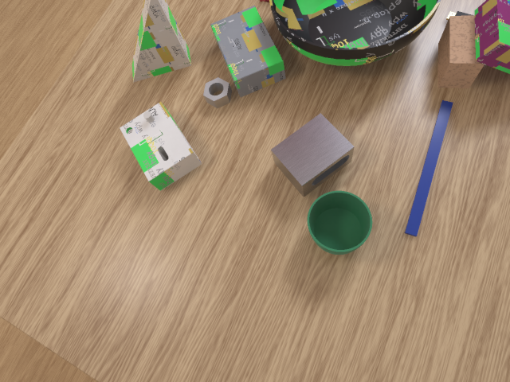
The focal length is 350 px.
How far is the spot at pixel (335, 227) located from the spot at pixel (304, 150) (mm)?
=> approximately 106 mm
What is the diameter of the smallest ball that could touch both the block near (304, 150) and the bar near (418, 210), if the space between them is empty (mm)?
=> approximately 90 mm
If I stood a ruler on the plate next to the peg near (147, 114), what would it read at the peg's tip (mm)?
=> approximately 13 mm
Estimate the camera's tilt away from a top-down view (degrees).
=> approximately 23 degrees
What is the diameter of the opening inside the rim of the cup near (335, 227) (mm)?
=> approximately 69 mm
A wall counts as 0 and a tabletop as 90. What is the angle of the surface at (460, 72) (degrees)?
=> approximately 0 degrees
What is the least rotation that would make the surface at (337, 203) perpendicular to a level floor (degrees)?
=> approximately 8 degrees
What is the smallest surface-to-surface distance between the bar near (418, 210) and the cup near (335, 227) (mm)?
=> approximately 50 mm
